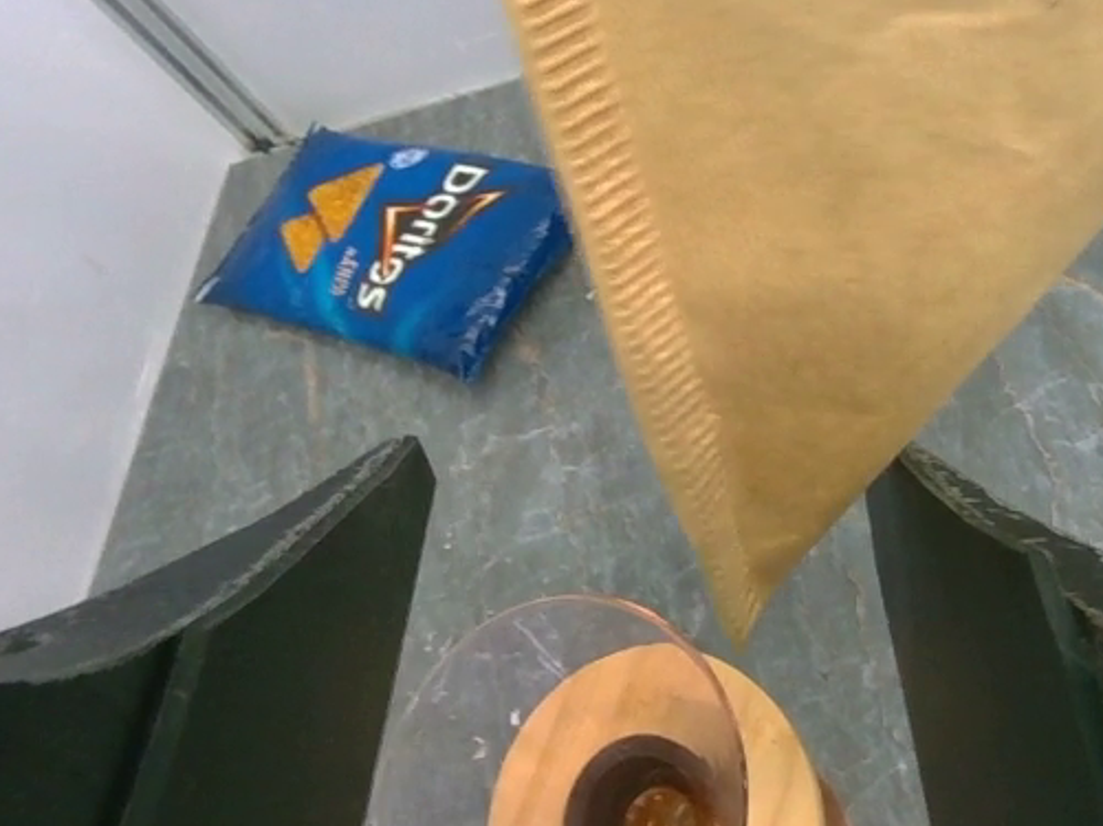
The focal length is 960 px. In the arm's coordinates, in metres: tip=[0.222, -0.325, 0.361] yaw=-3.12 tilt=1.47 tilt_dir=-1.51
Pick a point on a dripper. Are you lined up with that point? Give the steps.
Dripper: pixel (646, 769)
Going straight down, the gripper lands at: (959, 785)
Offset right in the picture ~ -0.091 m
Offset up in the picture ~ -0.007 m
Picture right, in the arm's axes = (cos(yaw), sin(yaw)) = (cos(-3.12), sin(-3.12)) = (-1.000, -0.022)
Picture up, in the arm's axes = (-sin(yaw), cos(yaw)) = (0.022, -1.000)
Move = offset right * picture right + offset up * picture up = -0.091 * (-1.000, -0.022) + (-0.007) * (0.022, -1.000) = (0.091, 0.009) m
New position = tip + move = (0.222, -0.325) + (0.091, 0.009) = (0.313, -0.316) m
Length of the move = sqrt(0.091**2 + 0.009**2) = 0.091 m
Lined up (within 0.02 m)? 0.091 >= 0.02, so no
